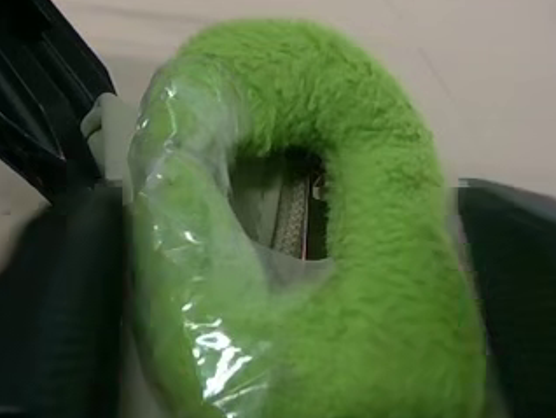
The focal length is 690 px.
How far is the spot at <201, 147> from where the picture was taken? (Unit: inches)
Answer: 3.7 inches
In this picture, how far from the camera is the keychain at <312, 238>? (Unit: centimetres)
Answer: 10.3 centimetres
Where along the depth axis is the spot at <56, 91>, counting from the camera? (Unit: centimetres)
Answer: 16.3 centimetres
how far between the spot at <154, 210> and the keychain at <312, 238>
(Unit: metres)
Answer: 0.026 metres
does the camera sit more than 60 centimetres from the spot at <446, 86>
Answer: No
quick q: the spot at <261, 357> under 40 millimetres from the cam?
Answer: No
